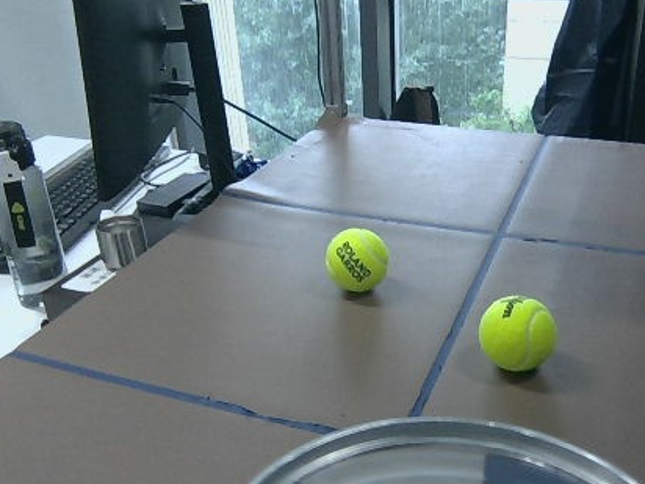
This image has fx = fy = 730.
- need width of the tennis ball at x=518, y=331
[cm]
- That'd be about 7.2 centimetres.
